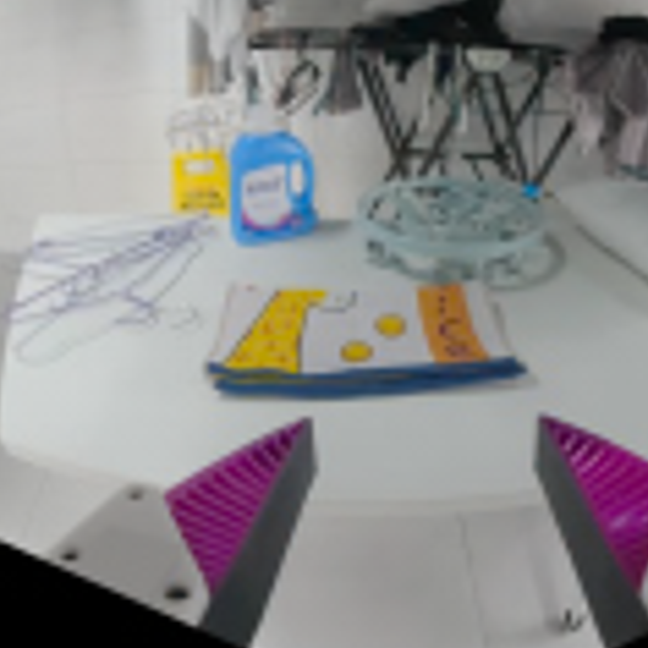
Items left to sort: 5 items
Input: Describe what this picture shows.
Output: A gripper with magenta ribbed fingers faces a white table holding a colorful zip pouch, a blue bottle, a round glass-like object and a yellow item, with folding racks behind.
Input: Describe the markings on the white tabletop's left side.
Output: Scribbled purple-blue lines
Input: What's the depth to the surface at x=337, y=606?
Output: 101.2 cm
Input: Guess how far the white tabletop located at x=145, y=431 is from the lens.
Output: 47.2 cm
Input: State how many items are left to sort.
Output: There are 5 items left to sort.
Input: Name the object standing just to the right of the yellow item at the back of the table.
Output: It is a blue plastic bottle with a handle and a white label.
